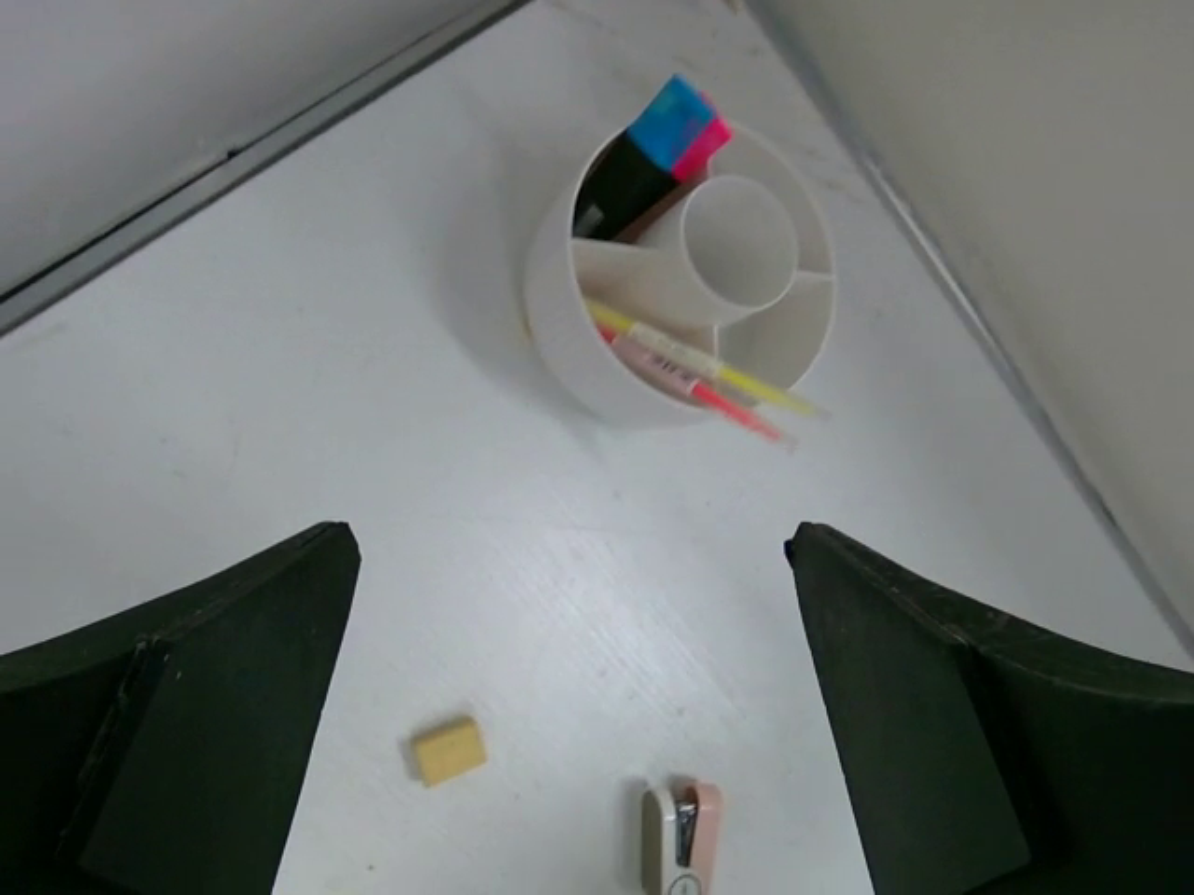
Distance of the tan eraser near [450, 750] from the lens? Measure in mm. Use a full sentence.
Seen from the camera, the tan eraser near [450, 750] lies at a depth of 362 mm.
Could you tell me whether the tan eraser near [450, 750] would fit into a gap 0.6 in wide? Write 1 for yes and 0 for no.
0
